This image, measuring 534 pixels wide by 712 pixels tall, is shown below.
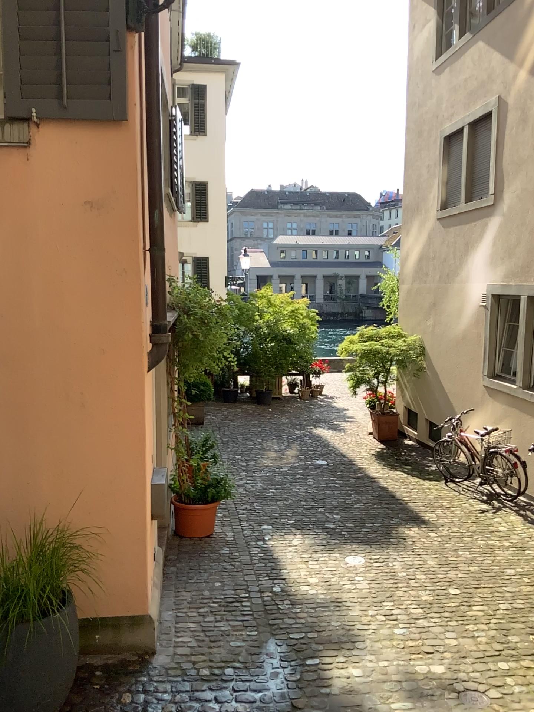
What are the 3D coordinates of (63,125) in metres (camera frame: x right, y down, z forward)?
(-1.27, -1.42, 3.67)

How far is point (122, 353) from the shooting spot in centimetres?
386

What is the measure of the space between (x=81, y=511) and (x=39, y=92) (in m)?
2.68

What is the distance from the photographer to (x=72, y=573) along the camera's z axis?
396 cm

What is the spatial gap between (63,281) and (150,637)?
8.19 feet

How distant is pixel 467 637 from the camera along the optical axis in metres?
4.32

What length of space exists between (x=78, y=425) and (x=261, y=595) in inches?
85.1

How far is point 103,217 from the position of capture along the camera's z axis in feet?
12.2

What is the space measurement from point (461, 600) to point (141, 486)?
2789 millimetres

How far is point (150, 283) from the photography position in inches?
156

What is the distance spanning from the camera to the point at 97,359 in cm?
383

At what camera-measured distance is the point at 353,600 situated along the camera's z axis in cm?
478

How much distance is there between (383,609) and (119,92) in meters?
4.19

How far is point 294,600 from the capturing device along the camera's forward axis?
4.78 meters

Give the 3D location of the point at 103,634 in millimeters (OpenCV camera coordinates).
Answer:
(-1129, 1914, 4031)

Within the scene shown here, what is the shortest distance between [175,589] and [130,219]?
9.95ft

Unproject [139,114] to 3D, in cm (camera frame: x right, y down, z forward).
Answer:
(-82, -153, 375)

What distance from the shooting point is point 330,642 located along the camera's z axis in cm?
423
